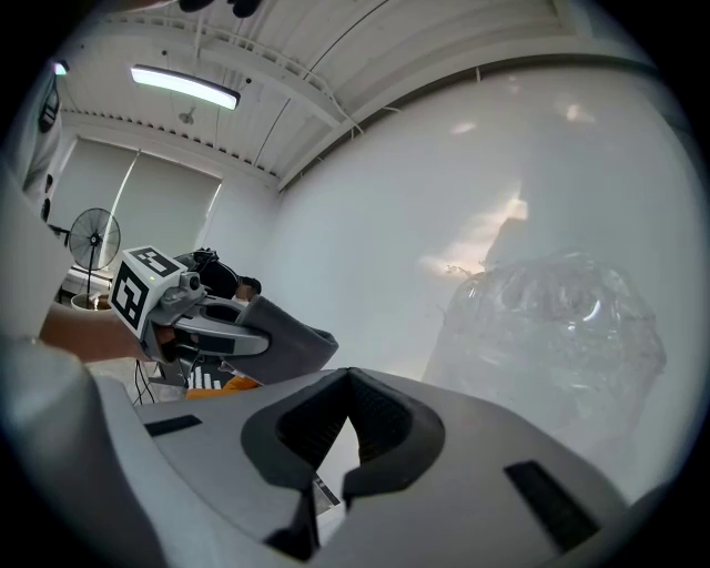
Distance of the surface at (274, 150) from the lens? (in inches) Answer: Roughly 73.6 inches.
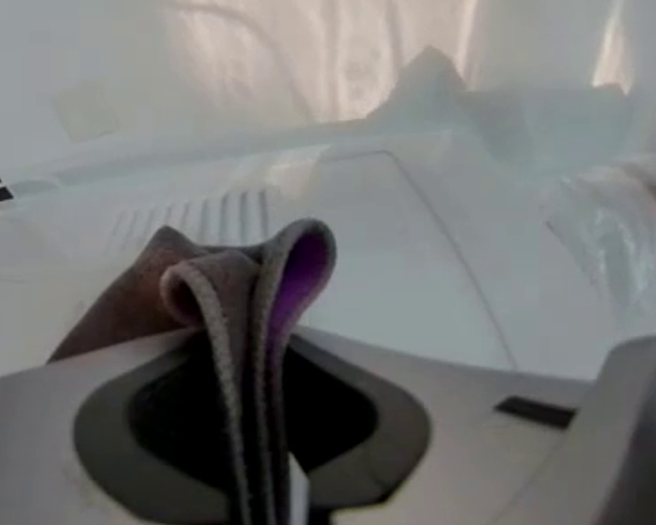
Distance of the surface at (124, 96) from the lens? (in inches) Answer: Roughly 10.6 inches.
